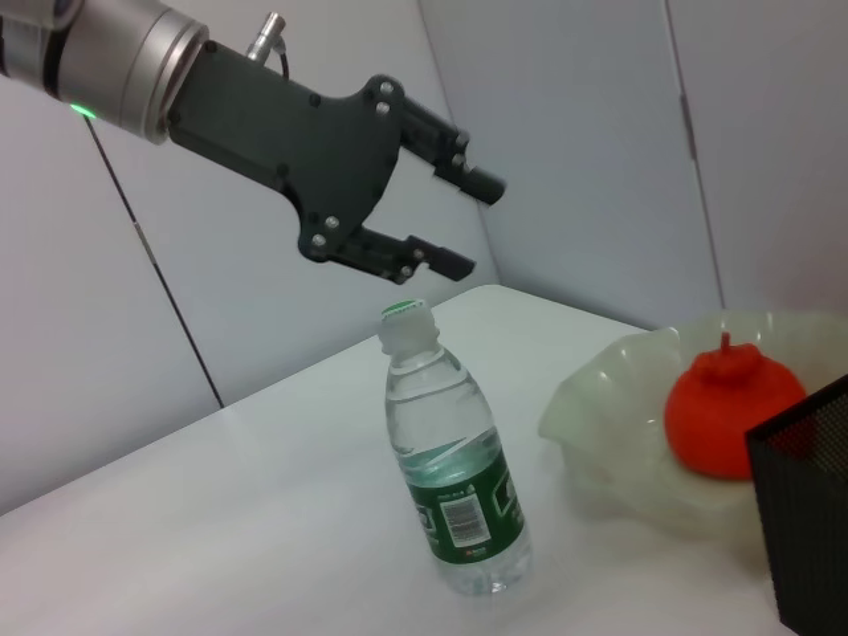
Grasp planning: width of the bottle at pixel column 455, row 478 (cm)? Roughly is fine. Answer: About 6 cm
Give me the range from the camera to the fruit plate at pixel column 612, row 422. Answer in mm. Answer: About 556 mm
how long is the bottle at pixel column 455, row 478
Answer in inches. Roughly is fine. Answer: About 7 in
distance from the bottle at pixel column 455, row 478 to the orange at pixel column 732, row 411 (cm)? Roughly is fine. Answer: About 18 cm
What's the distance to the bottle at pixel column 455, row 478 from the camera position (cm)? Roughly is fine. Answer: About 44 cm
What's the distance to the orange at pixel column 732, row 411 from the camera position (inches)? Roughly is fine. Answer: About 19 in
